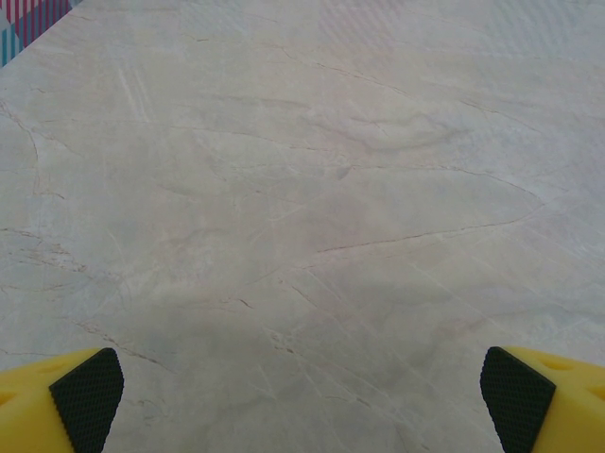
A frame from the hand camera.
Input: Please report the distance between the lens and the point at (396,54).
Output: 27.1 cm
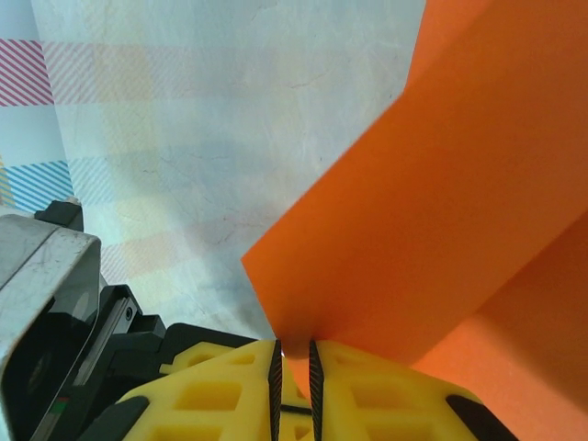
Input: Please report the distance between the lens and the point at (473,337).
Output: 9.1 cm
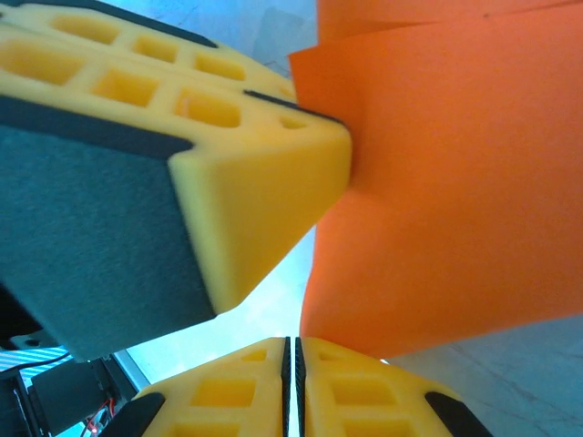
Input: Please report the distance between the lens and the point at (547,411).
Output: 6.3 cm
